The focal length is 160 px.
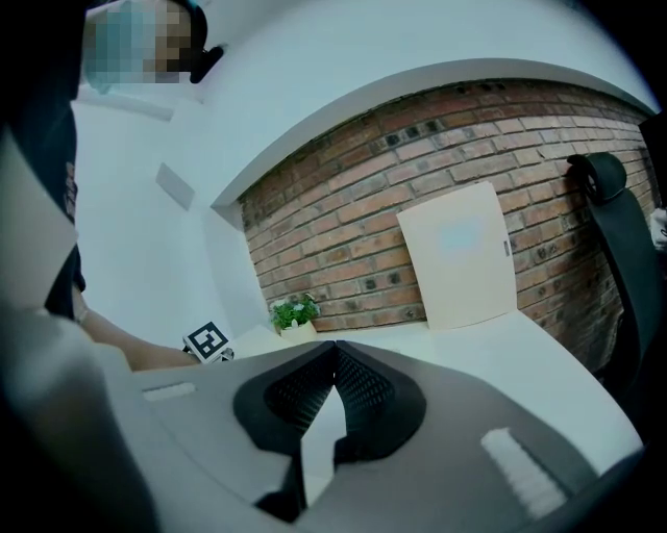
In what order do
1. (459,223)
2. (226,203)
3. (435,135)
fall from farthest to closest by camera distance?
(226,203), (435,135), (459,223)

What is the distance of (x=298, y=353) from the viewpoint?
0.284ft

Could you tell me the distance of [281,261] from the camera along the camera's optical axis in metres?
0.621

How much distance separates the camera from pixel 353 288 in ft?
1.682

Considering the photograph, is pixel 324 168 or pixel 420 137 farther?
pixel 324 168

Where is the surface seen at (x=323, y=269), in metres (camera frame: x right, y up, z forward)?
(-0.048, -0.014, 0.550)

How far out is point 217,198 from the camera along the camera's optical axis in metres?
0.540

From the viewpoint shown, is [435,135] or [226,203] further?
[226,203]

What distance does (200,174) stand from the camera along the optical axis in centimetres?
54.2

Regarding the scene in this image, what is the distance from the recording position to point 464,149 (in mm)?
318

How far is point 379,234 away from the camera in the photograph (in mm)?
457

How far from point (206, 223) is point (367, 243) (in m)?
0.665

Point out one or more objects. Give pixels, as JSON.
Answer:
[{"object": "black chair", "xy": [615, 239]}]

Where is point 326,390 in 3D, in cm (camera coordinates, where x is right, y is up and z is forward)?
(-0.7, -8.8, 9.3)

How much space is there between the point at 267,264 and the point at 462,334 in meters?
0.720

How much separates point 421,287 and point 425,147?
40.4 cm

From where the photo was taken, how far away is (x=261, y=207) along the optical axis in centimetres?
63.3

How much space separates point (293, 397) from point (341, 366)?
0.038 meters
